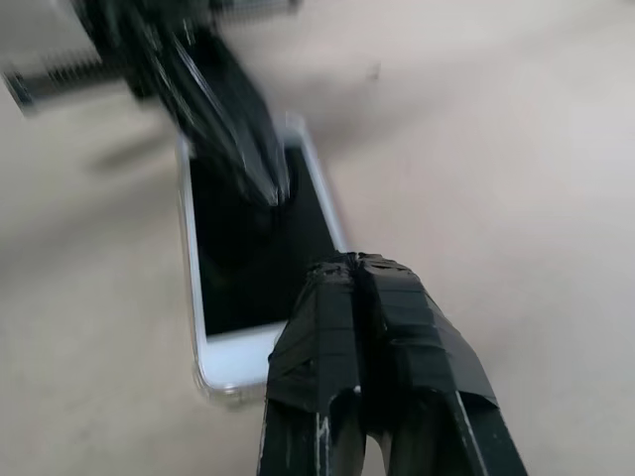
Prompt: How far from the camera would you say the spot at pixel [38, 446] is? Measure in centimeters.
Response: It's 11.4 centimeters away.

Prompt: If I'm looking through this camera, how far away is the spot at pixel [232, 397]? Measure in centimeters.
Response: I'd estimate 12.5 centimeters.

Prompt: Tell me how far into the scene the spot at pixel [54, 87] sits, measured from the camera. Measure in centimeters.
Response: Close to 14.3 centimeters.

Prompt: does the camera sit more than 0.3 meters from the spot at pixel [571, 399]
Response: Nope.

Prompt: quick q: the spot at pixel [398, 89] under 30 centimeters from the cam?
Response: Yep.

